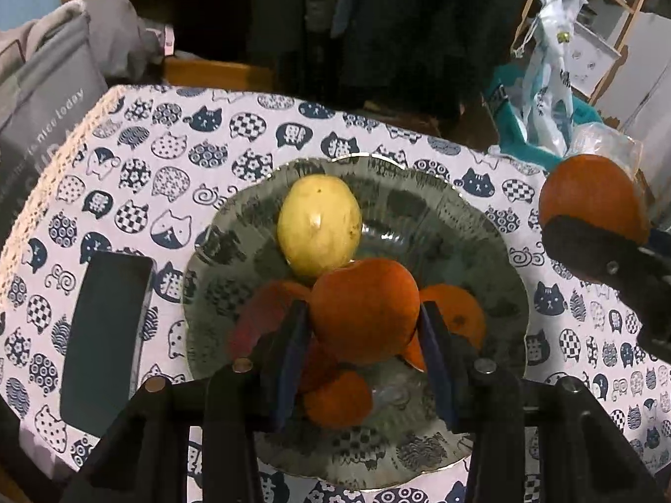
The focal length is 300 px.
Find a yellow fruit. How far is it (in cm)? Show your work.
Position in the image: (318, 227)
Edges: (278, 241), (358, 206)
Span in the image = √((358 − 278)² + (241 − 206)²) = 87 px
True span ≈ 6.3 cm
Distance = focal length × true span / span in the image = 300 × 6.3 / 87 = 21.7 cm
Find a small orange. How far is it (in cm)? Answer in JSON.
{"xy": [340, 403], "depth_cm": 16.2}
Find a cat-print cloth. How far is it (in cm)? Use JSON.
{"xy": [151, 175], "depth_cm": 24.9}
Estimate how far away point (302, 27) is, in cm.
42.6
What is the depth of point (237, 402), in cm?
6.1
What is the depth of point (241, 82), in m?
0.621
